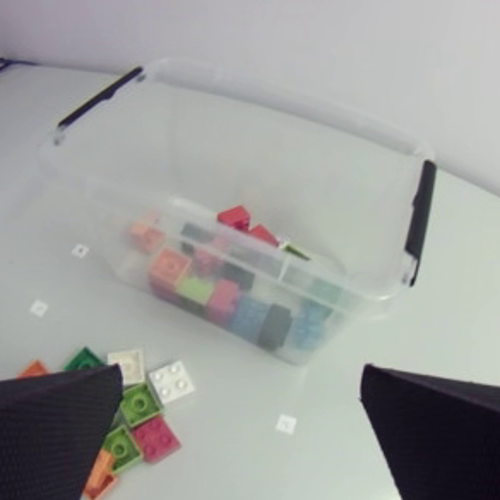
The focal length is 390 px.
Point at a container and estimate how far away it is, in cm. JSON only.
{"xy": [249, 192], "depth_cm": 42.1}
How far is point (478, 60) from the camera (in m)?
0.41
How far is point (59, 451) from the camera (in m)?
0.07
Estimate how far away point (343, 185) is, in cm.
36.3
